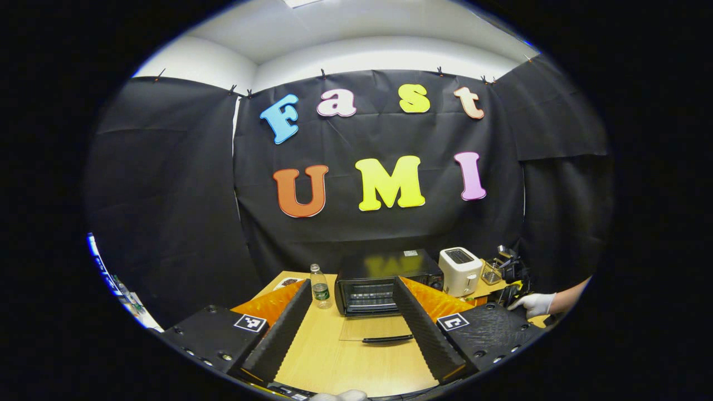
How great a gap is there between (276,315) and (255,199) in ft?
3.18

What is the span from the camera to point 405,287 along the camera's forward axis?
122 mm

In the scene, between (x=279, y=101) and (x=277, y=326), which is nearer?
(x=277, y=326)

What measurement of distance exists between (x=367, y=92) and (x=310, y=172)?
0.61 metres

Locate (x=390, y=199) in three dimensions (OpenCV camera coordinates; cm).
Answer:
(17.4, -3.1, 85.5)

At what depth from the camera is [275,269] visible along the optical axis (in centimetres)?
93.5

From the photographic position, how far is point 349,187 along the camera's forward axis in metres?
0.86

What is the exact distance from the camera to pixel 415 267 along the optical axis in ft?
1.58

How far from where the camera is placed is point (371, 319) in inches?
18.25

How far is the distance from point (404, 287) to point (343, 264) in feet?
1.55

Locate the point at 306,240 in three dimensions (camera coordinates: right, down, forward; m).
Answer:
(-0.255, 0.213, 0.897)

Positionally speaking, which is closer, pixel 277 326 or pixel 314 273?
pixel 277 326

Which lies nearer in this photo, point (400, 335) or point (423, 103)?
point (400, 335)

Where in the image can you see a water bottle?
(319, 286)

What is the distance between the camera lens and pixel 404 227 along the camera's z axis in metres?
0.85

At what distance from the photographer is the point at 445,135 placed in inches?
31.12

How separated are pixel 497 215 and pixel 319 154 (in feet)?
3.47

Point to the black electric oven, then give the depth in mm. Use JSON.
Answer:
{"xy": [385, 278], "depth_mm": 446}

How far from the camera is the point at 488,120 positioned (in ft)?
2.36

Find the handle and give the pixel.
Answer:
(386, 338)
